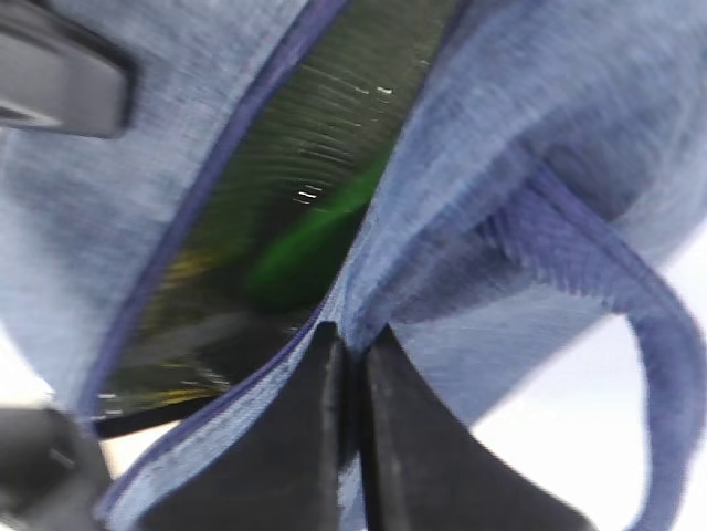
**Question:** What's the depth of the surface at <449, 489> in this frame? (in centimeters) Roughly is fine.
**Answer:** The camera is 6 centimeters from the surface at <449, 489>.

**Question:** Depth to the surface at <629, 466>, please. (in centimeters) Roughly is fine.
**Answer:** About 24 centimeters.

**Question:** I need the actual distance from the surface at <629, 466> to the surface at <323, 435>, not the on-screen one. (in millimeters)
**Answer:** Estimated: 213 millimeters.

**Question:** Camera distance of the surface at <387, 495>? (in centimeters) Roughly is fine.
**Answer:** Estimated at 6 centimeters.

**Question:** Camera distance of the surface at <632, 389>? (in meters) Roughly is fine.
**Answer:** Depth: 0.24 meters.

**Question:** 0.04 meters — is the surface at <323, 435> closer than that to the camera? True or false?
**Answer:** false

